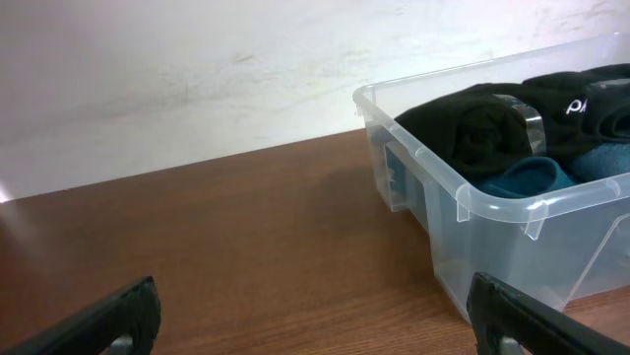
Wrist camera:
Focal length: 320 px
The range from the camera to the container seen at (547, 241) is 199 mm.
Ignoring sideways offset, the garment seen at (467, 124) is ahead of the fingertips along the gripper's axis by 195 mm.
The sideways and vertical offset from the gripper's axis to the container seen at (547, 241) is 146 mm right and 51 mm down.
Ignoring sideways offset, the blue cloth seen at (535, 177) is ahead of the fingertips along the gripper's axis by 153 mm.
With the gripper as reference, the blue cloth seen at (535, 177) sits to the right.
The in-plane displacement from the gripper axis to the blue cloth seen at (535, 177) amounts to 172 mm right and 36 mm down.
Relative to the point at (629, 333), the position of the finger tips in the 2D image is higher.
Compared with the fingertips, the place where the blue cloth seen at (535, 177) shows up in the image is higher.
